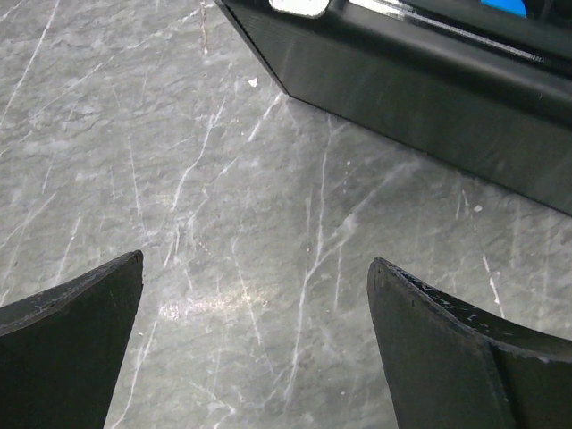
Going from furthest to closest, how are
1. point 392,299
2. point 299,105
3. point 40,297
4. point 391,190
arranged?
1. point 299,105
2. point 391,190
3. point 392,299
4. point 40,297

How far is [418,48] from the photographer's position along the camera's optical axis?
0.525 ft

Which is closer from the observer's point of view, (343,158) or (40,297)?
(40,297)

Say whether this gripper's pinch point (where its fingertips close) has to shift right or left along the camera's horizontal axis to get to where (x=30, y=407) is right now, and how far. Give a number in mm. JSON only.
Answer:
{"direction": "left", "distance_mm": 41}

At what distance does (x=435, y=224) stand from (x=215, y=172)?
0.711ft

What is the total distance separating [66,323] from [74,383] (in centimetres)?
1.7

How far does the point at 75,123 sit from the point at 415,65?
14.55 inches

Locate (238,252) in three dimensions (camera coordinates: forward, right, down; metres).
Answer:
(0.361, -0.045, 0.036)

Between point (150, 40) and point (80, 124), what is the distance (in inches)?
4.90

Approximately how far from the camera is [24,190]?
383 mm

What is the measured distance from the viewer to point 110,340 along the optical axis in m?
0.12

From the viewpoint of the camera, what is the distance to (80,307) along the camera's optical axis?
0.321ft

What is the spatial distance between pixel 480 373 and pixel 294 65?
219 mm

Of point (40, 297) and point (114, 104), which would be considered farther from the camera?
point (114, 104)

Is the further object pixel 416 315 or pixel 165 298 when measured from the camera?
pixel 165 298

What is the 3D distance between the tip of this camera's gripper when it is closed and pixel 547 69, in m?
0.13

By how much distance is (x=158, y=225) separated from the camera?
37.0cm

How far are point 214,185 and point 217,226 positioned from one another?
4.2cm

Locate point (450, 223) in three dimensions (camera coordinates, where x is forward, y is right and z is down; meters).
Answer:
(0.365, 0.153, 0.009)

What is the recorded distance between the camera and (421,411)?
98 mm

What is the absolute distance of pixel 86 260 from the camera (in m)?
0.36

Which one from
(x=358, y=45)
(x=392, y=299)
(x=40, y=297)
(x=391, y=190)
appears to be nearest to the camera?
(x=40, y=297)

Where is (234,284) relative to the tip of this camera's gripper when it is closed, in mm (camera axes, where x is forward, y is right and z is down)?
(204, -35, 46)

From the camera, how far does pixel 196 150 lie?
0.39 metres

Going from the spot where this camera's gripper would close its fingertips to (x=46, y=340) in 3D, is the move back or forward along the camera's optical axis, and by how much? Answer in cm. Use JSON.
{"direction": "back", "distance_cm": 6.6}

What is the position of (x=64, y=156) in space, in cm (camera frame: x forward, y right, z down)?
(39.3, -23.2, -6.0)

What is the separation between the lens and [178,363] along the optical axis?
13.14 inches
